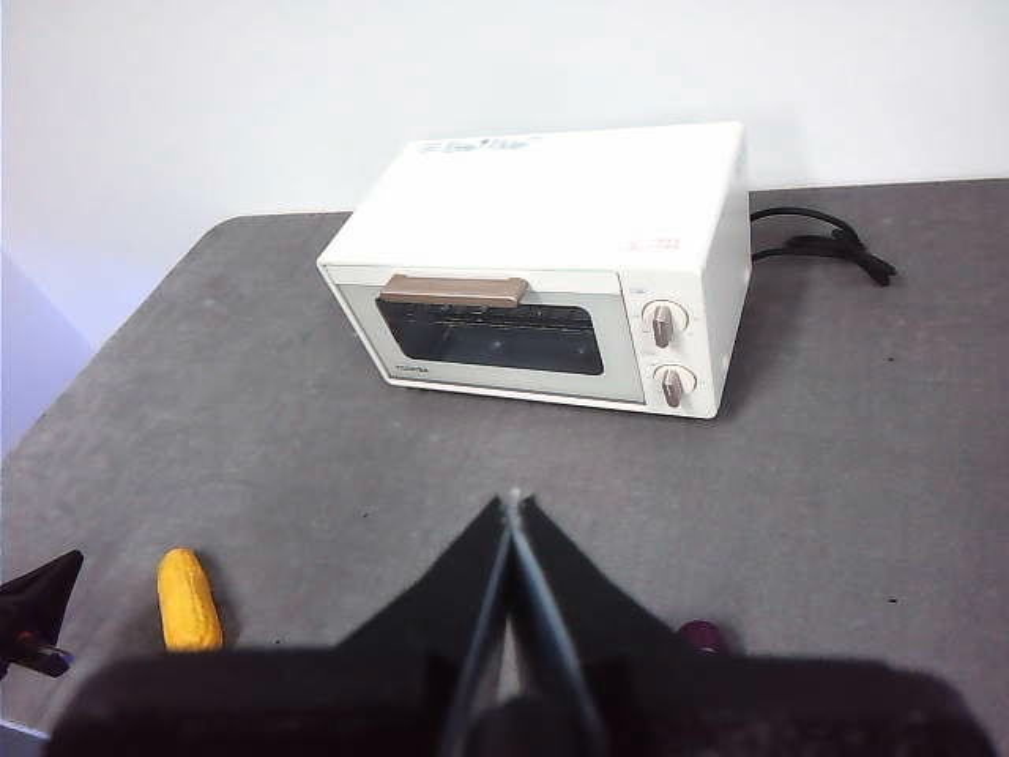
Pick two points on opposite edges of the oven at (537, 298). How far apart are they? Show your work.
True size ≈ 26.8 cm
Edges: (528, 136), (543, 400)
Size in the image = √((543 - 528)² + (400 - 136)²) = 264 px
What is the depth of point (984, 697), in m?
0.47
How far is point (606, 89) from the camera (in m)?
0.85
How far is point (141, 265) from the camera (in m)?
1.40
